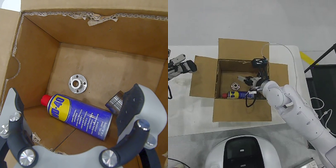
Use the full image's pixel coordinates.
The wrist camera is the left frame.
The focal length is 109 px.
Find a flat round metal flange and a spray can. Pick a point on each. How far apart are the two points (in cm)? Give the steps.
Flat round metal flange: pixel (77, 84), depth ≈ 32.5 cm
Spray can: pixel (78, 118), depth ≈ 25.4 cm
Gap across the image ≈ 7.9 cm
Depth gap = 32.5 − 25.4 = 7.1 cm
Distance = √(gap across the image² + depth gap²) = √(7.9² + 7.1²) = 10.6 cm
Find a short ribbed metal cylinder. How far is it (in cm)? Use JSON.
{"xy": [115, 102], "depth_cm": 24.1}
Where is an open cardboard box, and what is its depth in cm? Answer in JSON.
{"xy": [109, 40], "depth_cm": 22.3}
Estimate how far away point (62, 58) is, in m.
0.35
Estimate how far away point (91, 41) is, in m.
0.26
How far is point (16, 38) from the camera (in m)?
0.22
